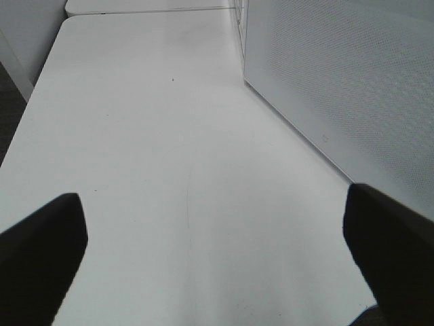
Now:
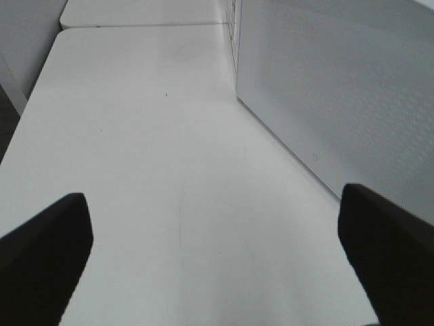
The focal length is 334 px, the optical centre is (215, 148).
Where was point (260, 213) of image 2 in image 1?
[269, 197]
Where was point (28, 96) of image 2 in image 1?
[34, 84]
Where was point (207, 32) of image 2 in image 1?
[214, 17]
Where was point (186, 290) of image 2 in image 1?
[196, 272]
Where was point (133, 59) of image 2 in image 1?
[139, 45]
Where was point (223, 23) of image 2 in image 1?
[230, 8]
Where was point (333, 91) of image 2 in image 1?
[344, 71]
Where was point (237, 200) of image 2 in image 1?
[245, 185]
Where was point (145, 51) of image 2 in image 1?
[151, 37]
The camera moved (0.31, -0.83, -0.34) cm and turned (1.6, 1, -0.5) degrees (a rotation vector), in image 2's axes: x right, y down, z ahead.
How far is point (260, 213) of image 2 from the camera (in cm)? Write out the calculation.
Same point in image 1: (269, 197)
Lens distortion: small
With the camera's turn undone = (269, 197) rotated by (-1.6, -1, 0.5) degrees = (263, 207)
Disparity in y = 207 − 213 = -6 px, too small to triangulate
Depth ≈ 41.5 cm
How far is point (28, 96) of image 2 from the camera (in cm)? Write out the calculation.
Same point in image 1: (34, 84)
Lens distortion: small
With the camera's turn undone = (34, 84) rotated by (-1.6, -1, 0.5) degrees = (28, 91)
Disparity in y = 91 − 96 = -5 px, too small to triangulate
Depth ≈ 60.1 cm
